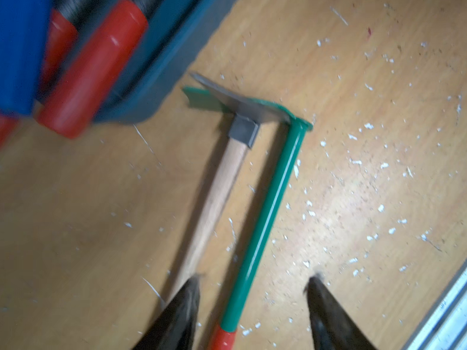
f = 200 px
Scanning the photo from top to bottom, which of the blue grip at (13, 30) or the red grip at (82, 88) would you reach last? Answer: The red grip.
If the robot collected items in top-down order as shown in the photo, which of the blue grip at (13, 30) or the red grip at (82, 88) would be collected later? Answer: The red grip.
